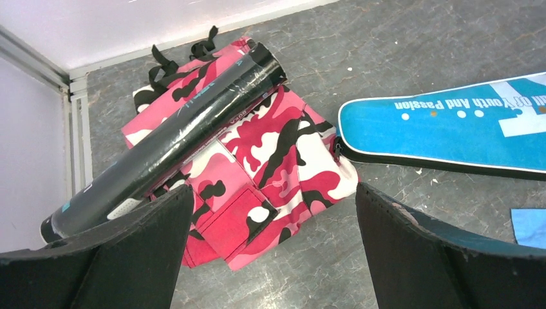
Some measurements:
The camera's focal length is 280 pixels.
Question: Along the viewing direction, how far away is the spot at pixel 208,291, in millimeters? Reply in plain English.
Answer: Relative to the camera, the spot at pixel 208,291 sits at a depth of 385mm.

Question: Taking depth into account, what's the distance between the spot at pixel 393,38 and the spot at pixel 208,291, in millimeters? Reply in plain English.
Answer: The actual distance between the spot at pixel 393,38 and the spot at pixel 208,291 is close to 507mm.

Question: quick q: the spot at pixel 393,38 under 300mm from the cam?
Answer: no

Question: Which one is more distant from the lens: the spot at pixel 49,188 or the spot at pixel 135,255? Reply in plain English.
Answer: From the camera's viewpoint, the farther of the spot at pixel 49,188 and the spot at pixel 135,255 is the spot at pixel 49,188.

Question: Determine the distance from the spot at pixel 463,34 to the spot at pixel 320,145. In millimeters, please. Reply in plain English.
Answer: A string stretched from the spot at pixel 463,34 to the spot at pixel 320,145 would measure 336mm.

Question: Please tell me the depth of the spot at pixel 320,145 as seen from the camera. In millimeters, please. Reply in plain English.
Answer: The scene depth at the spot at pixel 320,145 is 404mm.

